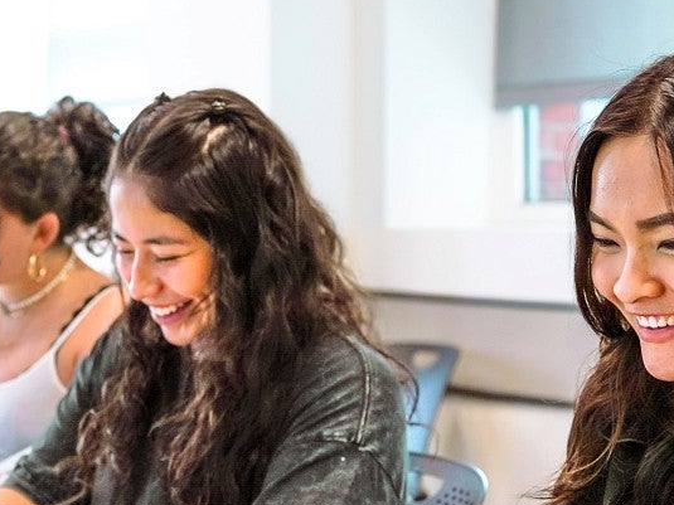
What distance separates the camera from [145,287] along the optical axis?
6.26 feet

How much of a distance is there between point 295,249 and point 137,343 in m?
0.25

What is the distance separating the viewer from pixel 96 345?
7.21ft

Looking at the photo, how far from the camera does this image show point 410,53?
3612mm

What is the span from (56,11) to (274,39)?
178cm

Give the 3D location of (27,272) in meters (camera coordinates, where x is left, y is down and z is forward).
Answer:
(0.53, 0.03, 2.87)

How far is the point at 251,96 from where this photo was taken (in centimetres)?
362

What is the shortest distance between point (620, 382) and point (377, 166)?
2078 millimetres

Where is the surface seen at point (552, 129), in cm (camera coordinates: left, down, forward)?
(-45, -26, 372)

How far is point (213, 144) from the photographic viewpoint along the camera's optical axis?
1.91 m

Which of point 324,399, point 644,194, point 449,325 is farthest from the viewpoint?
point 449,325

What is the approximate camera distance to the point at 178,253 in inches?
75.2

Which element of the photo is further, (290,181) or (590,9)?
(590,9)

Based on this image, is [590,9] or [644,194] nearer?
[644,194]

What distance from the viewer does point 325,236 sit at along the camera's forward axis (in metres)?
1.98

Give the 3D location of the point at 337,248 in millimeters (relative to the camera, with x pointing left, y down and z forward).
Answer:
(1, -4, 2011)

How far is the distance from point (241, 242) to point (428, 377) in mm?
1528

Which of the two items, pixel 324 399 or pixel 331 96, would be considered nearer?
pixel 324 399

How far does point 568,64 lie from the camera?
3.54 m

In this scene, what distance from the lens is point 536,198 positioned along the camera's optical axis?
3.75 metres

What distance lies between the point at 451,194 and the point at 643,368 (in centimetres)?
214

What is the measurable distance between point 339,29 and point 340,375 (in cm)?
188

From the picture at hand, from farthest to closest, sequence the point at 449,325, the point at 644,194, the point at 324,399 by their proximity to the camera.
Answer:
the point at 449,325, the point at 324,399, the point at 644,194
